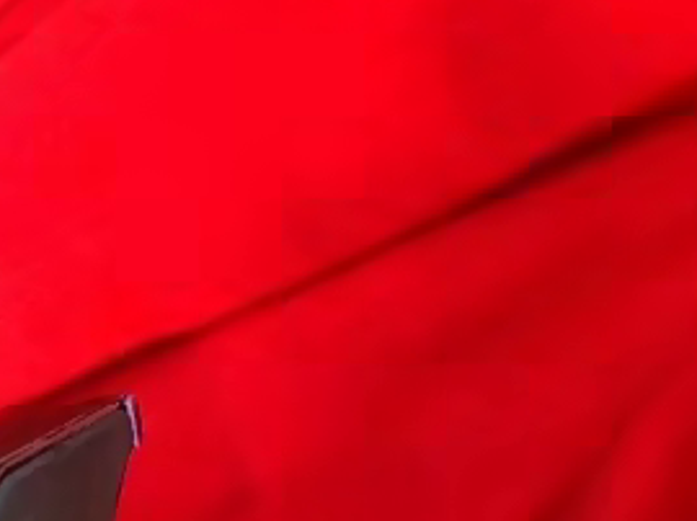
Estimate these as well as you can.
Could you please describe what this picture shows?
It is a close-up of bright red, fabric-like material with a diagonal fold across it, and a dark object, possibly part of the gripper, at the lower-left corner.
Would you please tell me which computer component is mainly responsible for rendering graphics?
The graphics processing unit (GPU)
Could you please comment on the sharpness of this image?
Soft and somewhat blurry, with blocky compression.
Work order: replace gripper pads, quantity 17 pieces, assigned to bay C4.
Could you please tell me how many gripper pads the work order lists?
17 pieces
Along the viewing direction, how far away is the spot at pixel (114, 318) (m)? Round it. Number only.
0.12
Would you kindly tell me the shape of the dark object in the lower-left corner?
The visible part is flat-sided and angular, with a pointed upper corner.
Could you check if the spot at pixel (362, 362) is closer to the camera than 0.05 meters?
No
Is the point at (473, 168) at less than 0.045 meters from the camera?
No
Next, the distance between the point at (473, 168) and the spot at pixel (202, 60). In m, please. Round it. Number only.
0.04
